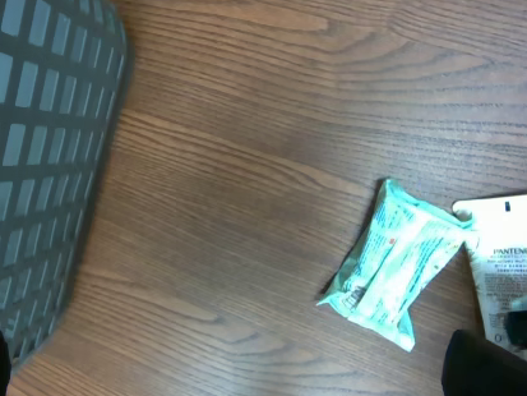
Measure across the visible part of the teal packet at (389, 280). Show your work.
Actual span ≈ 11.5 cm
Edge pixels: (365, 326), (429, 205)
Span in the image = √((429 − 365)² + (326 − 205)²) = 137 px
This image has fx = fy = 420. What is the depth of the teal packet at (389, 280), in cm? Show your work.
Depth = focal length × actual span / span in the image = 420 × 11.5 / 137 = 35.3 cm
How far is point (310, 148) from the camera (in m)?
0.367
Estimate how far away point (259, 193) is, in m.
0.381
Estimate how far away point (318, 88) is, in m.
0.360
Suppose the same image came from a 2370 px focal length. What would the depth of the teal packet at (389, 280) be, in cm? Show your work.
Depth = focal length × actual span / span in the image = 2370 × 11.5 / 137 = 198.9 cm
